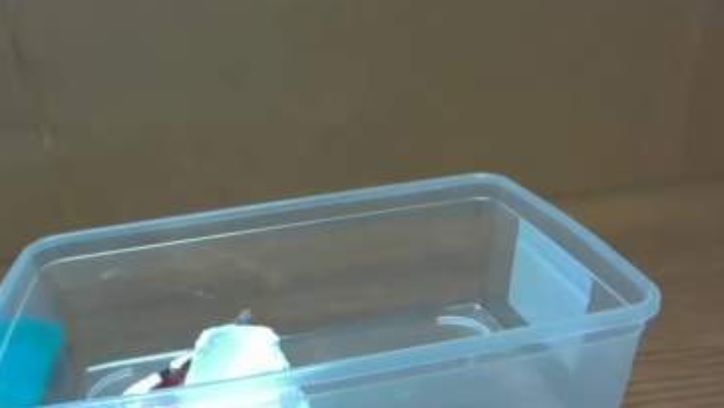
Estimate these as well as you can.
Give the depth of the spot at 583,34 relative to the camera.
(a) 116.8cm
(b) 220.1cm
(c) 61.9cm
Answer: c
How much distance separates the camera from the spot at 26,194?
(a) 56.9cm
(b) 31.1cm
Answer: a
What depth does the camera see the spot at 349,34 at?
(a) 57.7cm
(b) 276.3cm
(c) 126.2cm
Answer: a
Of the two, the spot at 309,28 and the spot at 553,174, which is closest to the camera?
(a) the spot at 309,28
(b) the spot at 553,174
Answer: a
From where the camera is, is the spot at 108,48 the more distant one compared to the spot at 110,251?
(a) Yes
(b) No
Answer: a
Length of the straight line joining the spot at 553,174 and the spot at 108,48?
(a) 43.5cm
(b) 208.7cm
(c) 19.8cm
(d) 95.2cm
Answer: a
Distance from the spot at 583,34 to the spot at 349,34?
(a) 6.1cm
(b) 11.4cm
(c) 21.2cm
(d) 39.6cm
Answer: c
